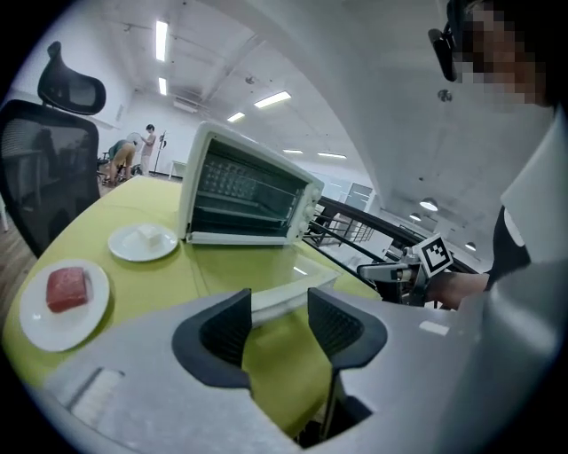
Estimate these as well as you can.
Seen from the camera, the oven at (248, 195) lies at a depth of 591mm.
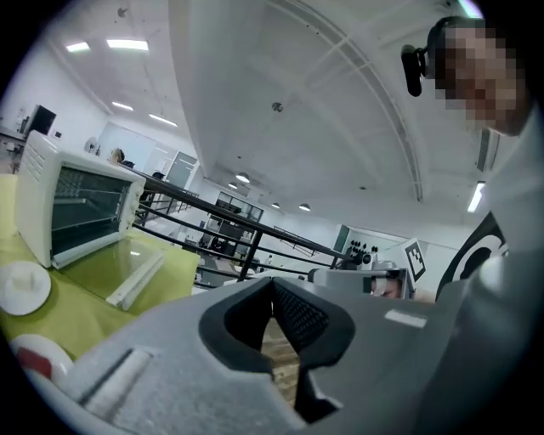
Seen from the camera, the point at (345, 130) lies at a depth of 2140mm.
